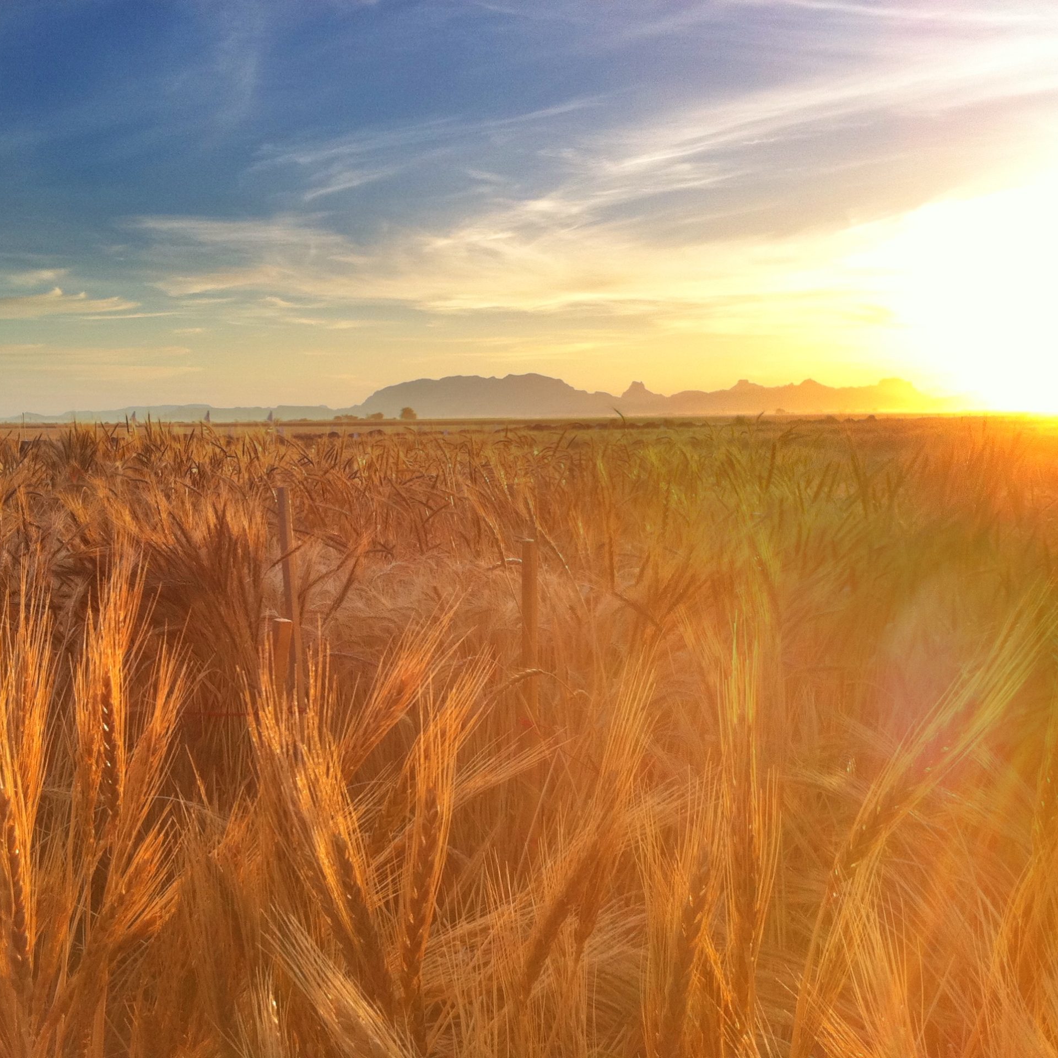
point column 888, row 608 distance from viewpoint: 8.8 feet
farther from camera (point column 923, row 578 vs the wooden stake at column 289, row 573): point column 923, row 578
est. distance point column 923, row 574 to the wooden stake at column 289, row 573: 5.8 feet
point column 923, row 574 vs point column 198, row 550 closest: point column 198, row 550
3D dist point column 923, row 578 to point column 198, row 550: 6.4 feet
